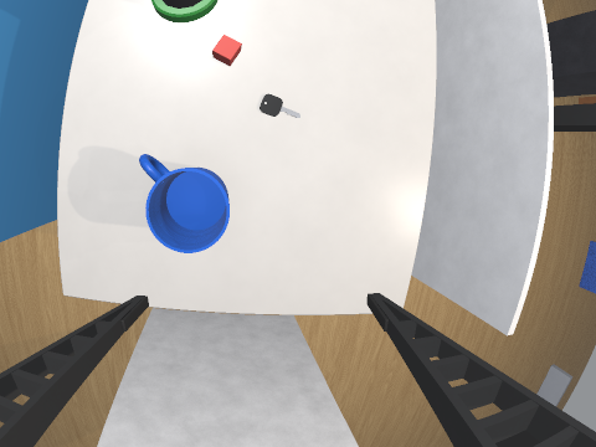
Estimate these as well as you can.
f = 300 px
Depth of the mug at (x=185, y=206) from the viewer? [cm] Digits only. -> 35.3
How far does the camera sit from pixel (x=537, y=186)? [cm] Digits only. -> 38.2
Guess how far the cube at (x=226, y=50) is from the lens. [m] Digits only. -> 0.308
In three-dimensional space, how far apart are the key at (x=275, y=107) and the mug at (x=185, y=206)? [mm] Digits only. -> 165
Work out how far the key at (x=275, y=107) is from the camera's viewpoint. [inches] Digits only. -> 14.0
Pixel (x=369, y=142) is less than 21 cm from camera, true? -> No.
